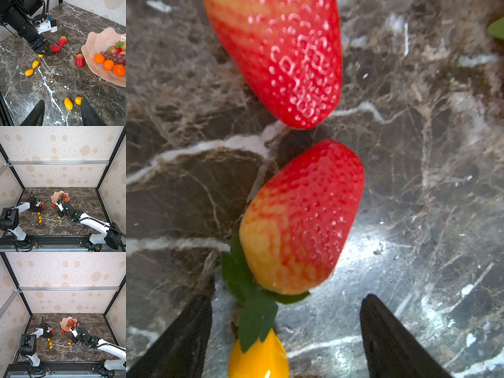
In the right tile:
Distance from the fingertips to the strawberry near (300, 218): 4.5 centimeters.
